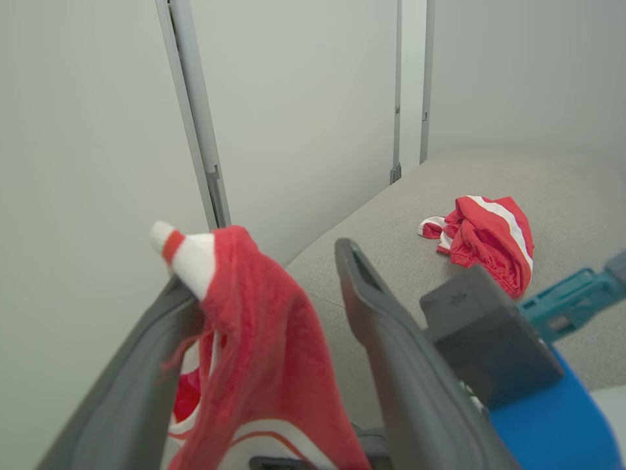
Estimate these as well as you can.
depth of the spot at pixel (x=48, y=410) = 530 mm
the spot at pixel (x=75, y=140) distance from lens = 480 mm
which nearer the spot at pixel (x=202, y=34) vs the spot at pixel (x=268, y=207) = The spot at pixel (x=202, y=34)
